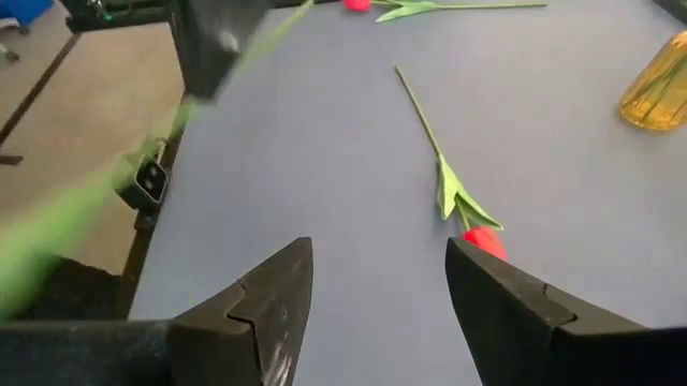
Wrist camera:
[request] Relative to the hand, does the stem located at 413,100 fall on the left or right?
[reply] right
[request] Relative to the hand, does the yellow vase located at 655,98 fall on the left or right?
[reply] right
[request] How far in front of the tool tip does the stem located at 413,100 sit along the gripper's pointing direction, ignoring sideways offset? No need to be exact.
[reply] about 37 cm
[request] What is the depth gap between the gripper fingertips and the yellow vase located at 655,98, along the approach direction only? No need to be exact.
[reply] about 29 cm
